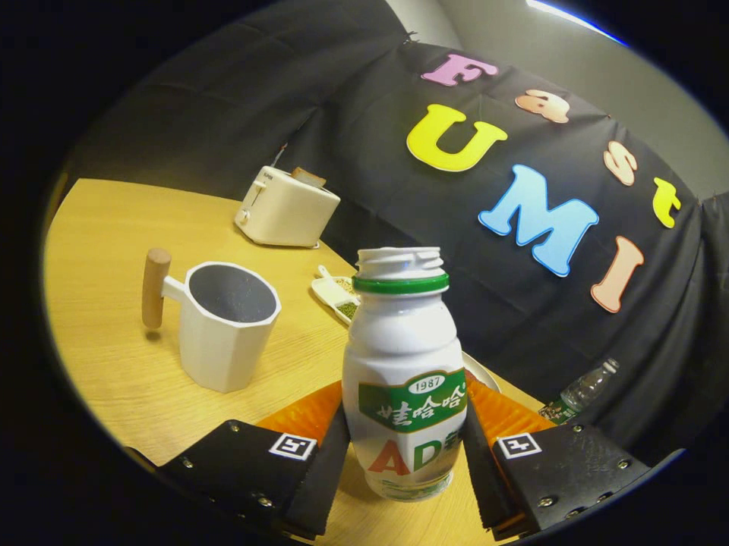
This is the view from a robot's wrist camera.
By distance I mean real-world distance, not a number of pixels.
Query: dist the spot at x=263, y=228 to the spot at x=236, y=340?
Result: 499 mm.
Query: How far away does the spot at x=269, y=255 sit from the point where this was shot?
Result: 615 mm.
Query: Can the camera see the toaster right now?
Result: Yes.
